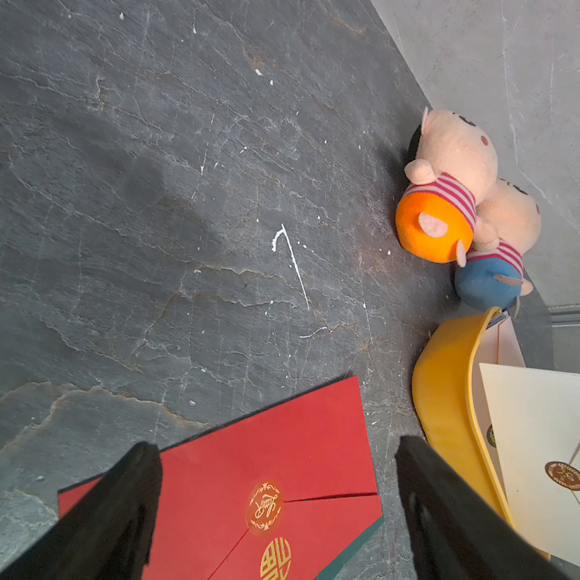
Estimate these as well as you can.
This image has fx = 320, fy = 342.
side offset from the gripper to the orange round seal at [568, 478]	right by 0.266m
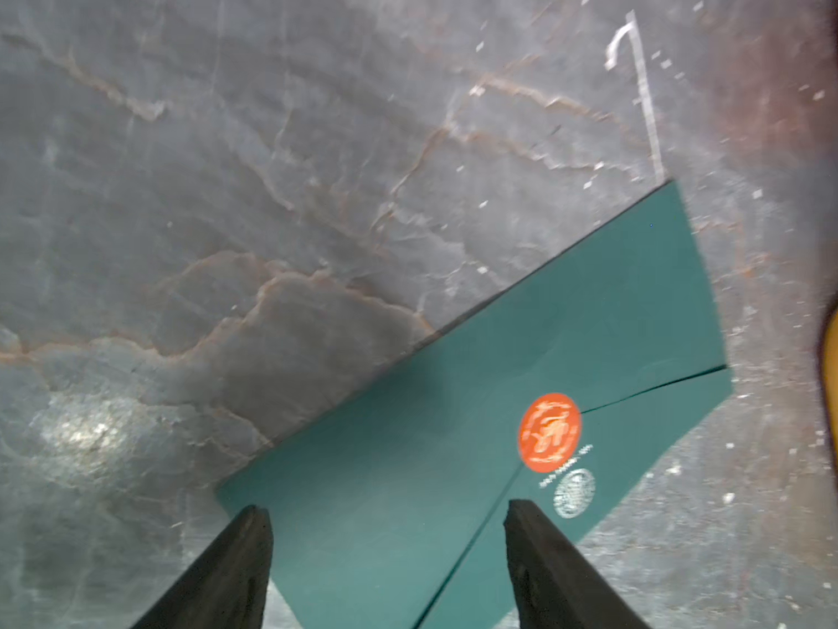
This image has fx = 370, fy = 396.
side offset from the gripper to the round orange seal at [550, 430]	right by 0.067m
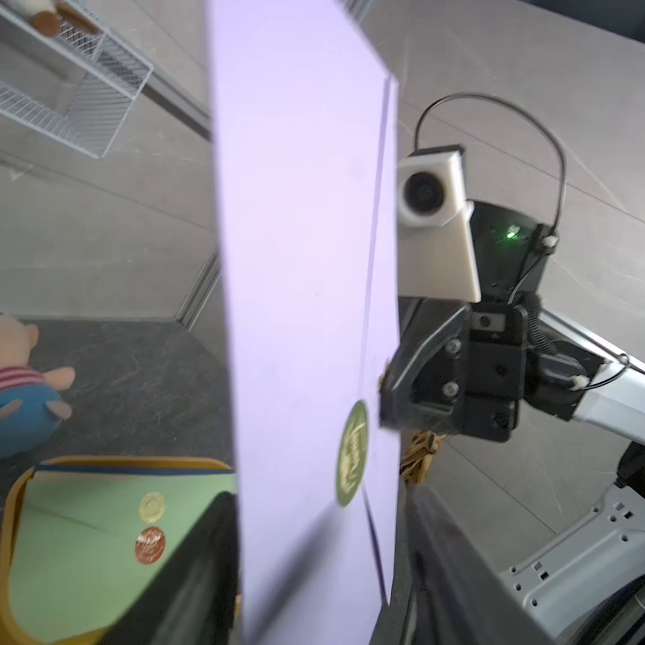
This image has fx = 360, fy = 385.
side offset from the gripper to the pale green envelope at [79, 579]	left by 0.206m
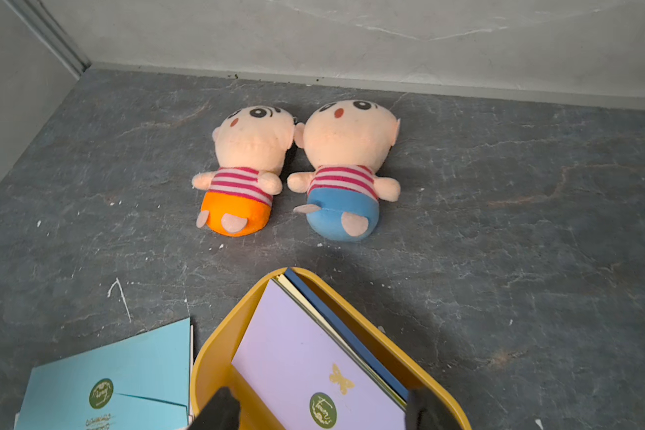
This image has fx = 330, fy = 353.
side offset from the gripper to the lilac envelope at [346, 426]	right by 0.015m
